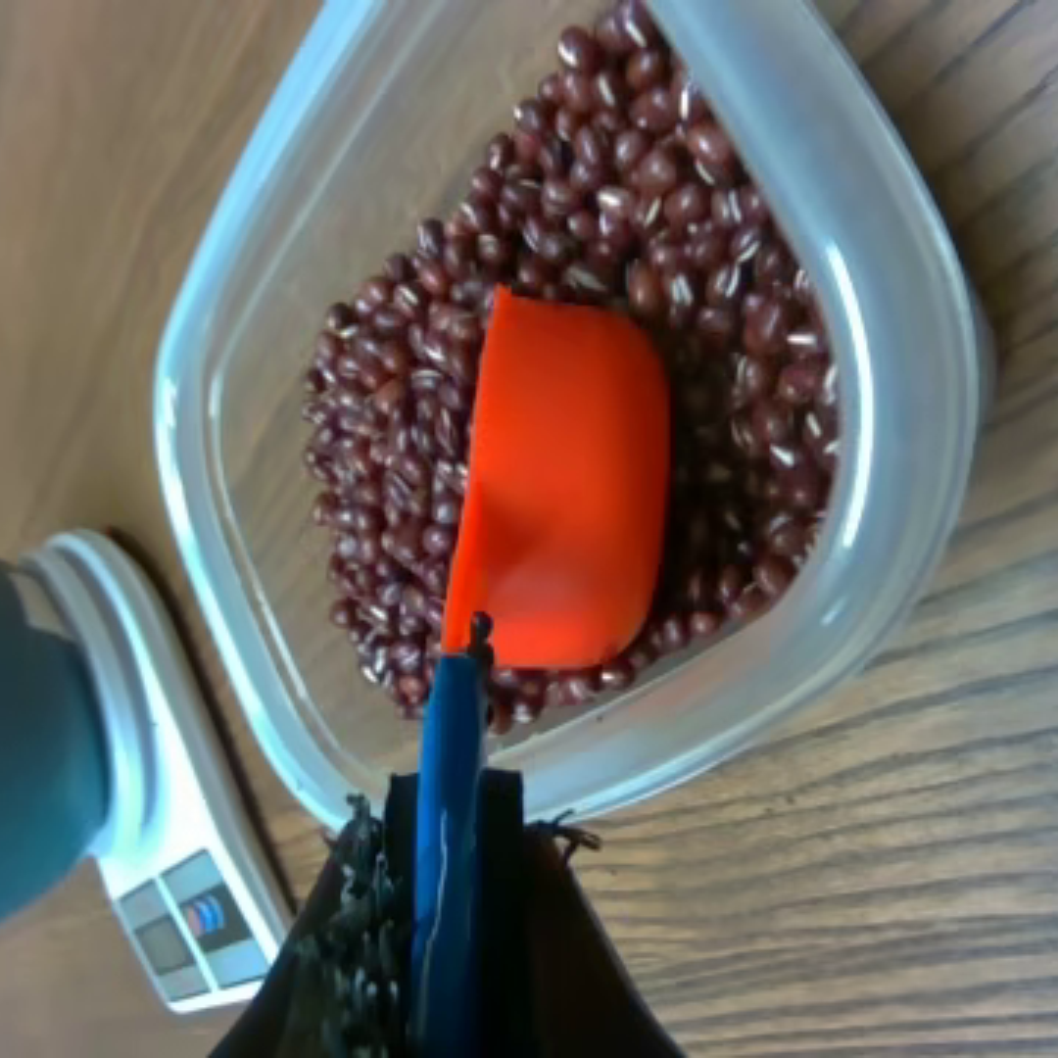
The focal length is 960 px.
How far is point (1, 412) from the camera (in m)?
0.539
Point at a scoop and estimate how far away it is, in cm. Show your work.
Location: (568, 451)
Edges: (541, 664), (592, 309)
Apparent span = √((592 - 541)² + (664 - 309)²) = 359 px
True span ≈ 5.5 cm
Depth = focal length × true span / apparent span = 960 × 5.5 / 359 = 14.7 cm
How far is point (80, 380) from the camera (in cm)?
44.3
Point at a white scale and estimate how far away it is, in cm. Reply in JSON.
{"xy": [177, 850], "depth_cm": 39.2}
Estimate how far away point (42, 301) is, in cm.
46.1
